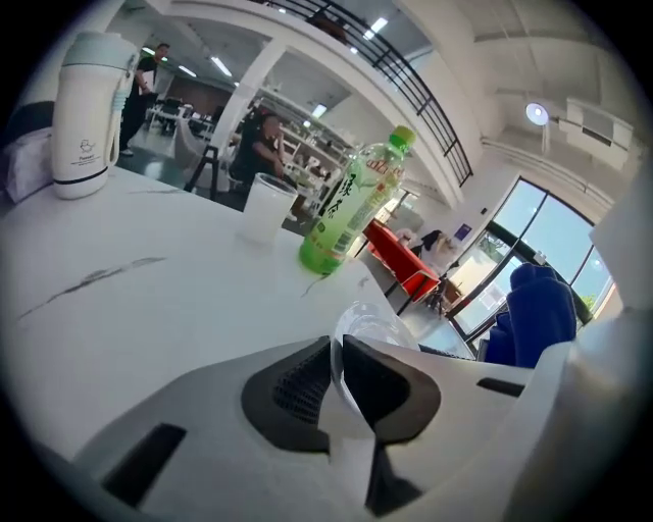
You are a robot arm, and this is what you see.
1. What's the camera's distance to the green bottle located at (352, 205)?
6.8in
2. depth from camera for point (235, 289)
5.2in
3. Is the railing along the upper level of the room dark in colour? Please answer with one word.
Yes
4. Measure the green bottle located at (352, 205) to point (248, 328), straight line.
6.4in
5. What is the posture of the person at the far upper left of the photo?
Standing upright
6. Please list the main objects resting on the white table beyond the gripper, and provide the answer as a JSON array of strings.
["white insulated bottle", "white cup", "green plastic bottle", "clear plastic object"]
